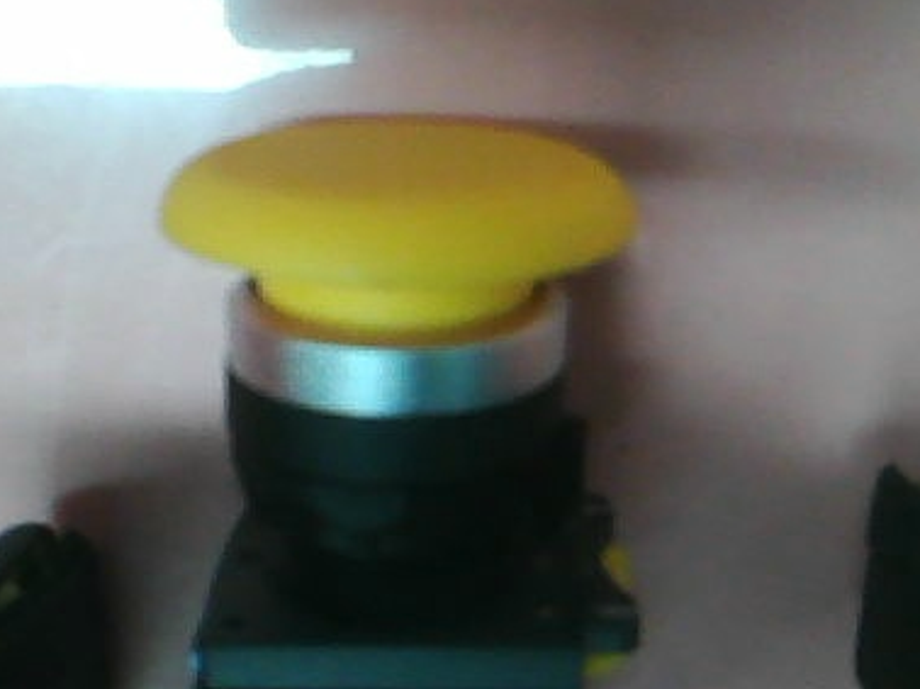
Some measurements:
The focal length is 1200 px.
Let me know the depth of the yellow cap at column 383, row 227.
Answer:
86 millimeters.
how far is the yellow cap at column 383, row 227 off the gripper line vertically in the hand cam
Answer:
Up: 44 millimeters.
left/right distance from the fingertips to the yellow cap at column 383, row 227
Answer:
Left: 7 millimeters.
